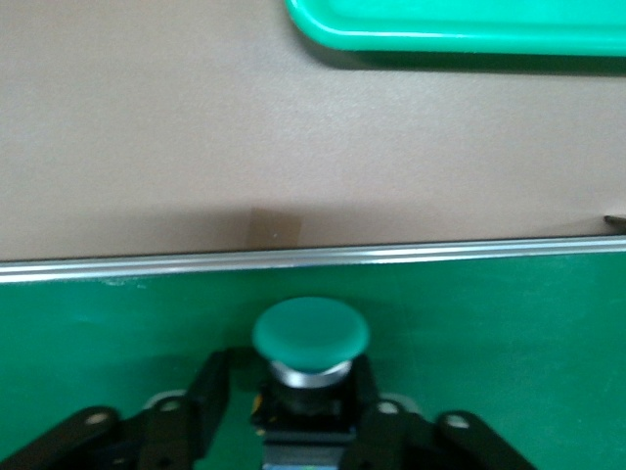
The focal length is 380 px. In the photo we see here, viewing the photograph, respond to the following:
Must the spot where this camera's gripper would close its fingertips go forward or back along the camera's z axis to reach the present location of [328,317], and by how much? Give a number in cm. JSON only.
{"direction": "back", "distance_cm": 2.3}

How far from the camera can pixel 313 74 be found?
200 mm

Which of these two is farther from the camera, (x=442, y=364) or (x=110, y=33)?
(x=110, y=33)

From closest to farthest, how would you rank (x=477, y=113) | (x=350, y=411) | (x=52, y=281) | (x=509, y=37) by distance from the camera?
(x=350, y=411)
(x=52, y=281)
(x=509, y=37)
(x=477, y=113)

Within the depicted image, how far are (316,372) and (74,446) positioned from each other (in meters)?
0.068

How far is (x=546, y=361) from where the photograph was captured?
158 mm

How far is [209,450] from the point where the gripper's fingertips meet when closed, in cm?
4.9

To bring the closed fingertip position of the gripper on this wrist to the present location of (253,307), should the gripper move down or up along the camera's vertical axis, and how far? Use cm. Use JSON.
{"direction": "up", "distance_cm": 3.1}

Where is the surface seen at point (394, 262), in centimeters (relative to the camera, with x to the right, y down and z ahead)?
(3.1, 1.0, 15.0)

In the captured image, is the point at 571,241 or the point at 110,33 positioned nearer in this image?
the point at 571,241

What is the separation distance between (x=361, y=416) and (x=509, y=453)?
1.65 inches

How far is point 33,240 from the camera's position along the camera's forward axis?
21.6 cm

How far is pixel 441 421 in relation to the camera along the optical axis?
0.107 metres

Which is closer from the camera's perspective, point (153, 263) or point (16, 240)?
point (153, 263)

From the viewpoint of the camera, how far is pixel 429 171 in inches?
8.27

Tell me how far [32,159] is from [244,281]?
153 millimetres

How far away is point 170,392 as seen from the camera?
15.9 cm

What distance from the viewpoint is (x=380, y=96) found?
20.2 cm

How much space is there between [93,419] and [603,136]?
26.6 centimetres

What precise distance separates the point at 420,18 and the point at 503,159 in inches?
3.43

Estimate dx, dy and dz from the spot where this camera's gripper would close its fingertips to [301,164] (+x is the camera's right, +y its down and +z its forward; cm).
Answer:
(0.3, -10.0, 4.5)

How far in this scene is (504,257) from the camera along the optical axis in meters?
0.150

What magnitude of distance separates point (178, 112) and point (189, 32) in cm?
4.1

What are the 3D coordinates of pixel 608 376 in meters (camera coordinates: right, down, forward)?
(0.124, 0.059, 0.159)

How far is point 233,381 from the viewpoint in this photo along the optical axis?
0.519 ft

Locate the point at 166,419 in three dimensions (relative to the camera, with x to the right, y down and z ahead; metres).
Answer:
(-0.043, 0.053, 0.109)

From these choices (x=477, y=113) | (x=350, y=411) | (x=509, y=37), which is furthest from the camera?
(x=477, y=113)
